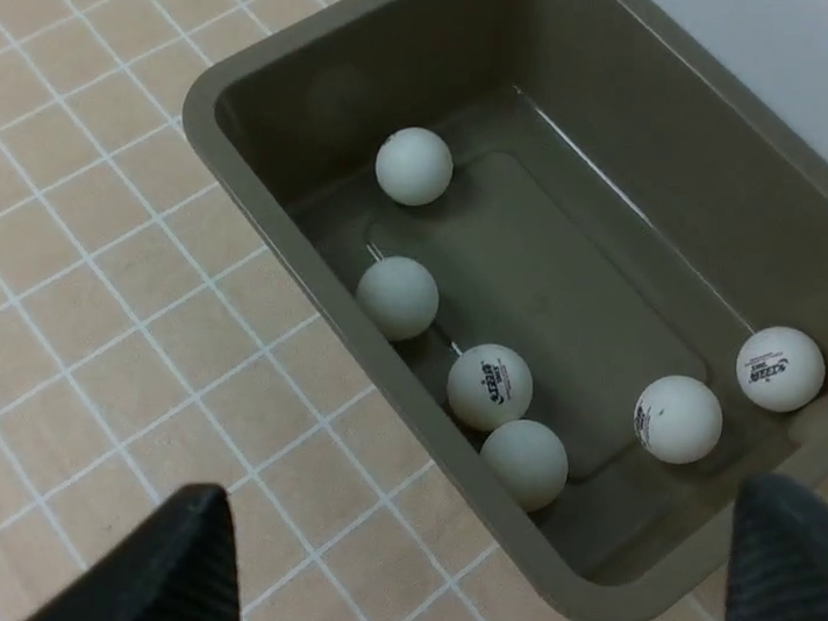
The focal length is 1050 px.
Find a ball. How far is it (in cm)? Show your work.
Pixel: (778, 365)
Opposite edges: (741, 388), (819, 349)
Span in the image = sqrt((819 - 741)**2 + (388 - 349)**2) = 87 px
Real span ~ 4.0 cm
Depth = focal length * real span / span in the image = 1050 * 4.0 / 87 = 48.3 cm
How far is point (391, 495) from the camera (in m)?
0.482
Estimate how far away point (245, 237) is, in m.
0.544
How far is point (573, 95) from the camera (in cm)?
57.3
